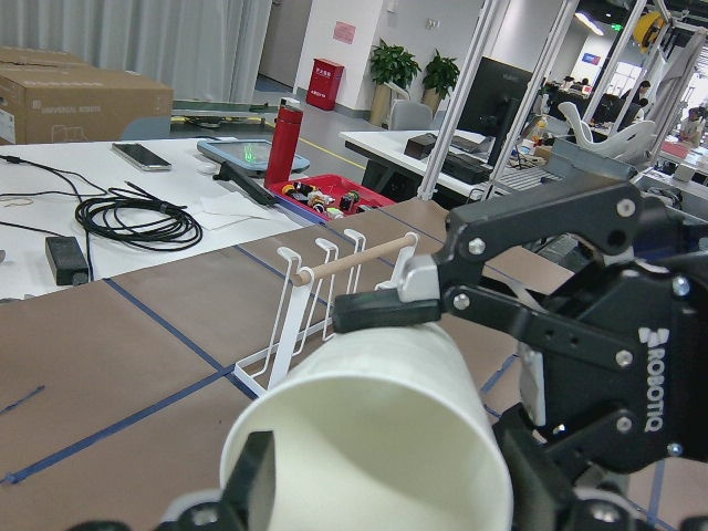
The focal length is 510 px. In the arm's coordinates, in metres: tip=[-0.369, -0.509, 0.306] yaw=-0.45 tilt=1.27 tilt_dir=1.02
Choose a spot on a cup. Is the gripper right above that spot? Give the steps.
Cup: at (377, 420)
Spot straight below the gripper: (396, 451)
Offset right in the image ≈ -0.001 m
Offset up in the image ≈ 0.027 m
Image right, in the arm's axes = (cos(yaw), sin(yaw)) = (cos(-0.45), sin(-0.45)) = (0.900, -0.435)
Image up, in the arm's axes = (-sin(yaw), cos(yaw)) = (0.435, 0.900)
Move = offset right × image right + offset up × image up = -0.001 × (0.900, -0.435) + 0.027 × (0.435, 0.900) = (0.011, 0.025) m
New position = tip + move = (-0.369, -0.509) + (0.011, 0.025) = (-0.358, -0.484) m
Length of the move = √(0.011² + 0.025²) = 0.027 m
Lined up (within 0.02 m)? 0.027 ≥ 0.02, so no
